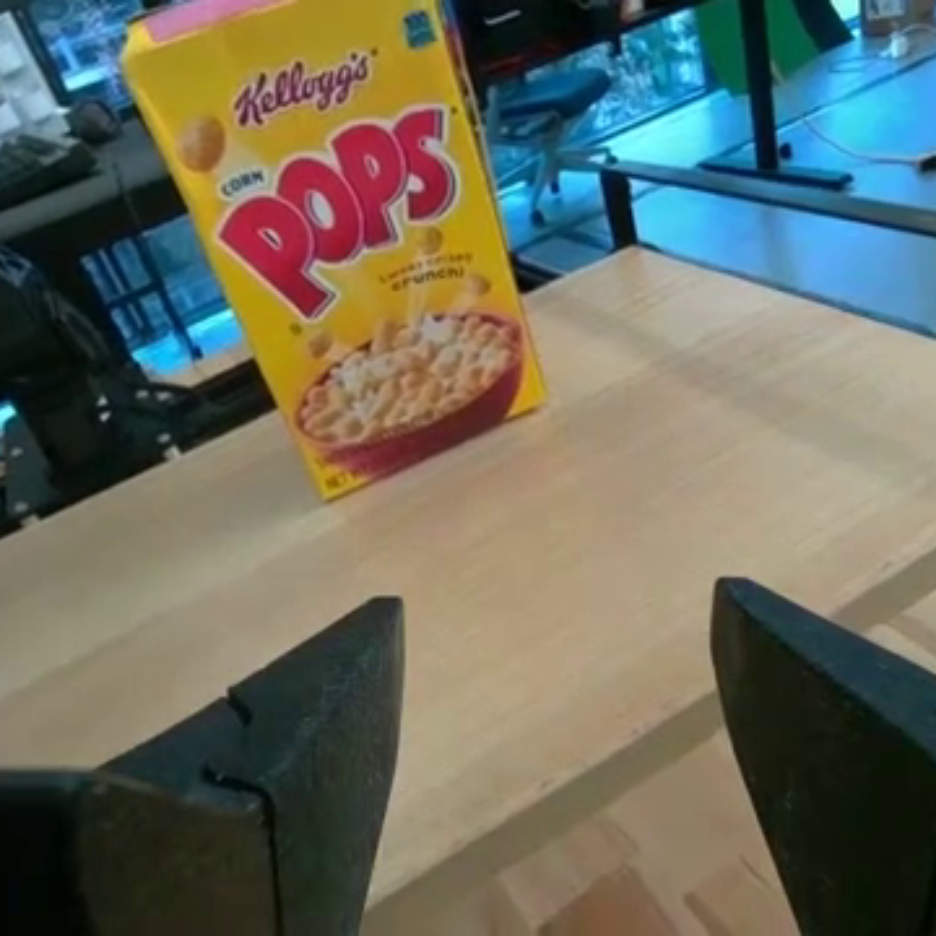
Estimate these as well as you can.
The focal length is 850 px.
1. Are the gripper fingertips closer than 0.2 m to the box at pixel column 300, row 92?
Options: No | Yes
Yes
